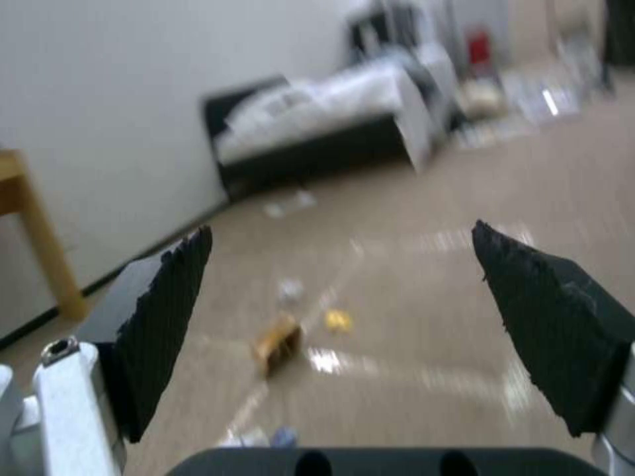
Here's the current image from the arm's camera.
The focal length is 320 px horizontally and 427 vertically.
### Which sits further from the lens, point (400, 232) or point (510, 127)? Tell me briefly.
Point (510, 127), I'd say.

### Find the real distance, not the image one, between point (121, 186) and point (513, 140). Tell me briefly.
About 2.84 m, straight-line.

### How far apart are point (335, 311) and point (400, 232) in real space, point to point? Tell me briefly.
My estimate is 0.52 m.

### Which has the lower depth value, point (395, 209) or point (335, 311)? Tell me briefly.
The nearer one is point (335, 311).

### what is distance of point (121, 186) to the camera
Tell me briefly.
Depth: 2.53 m.

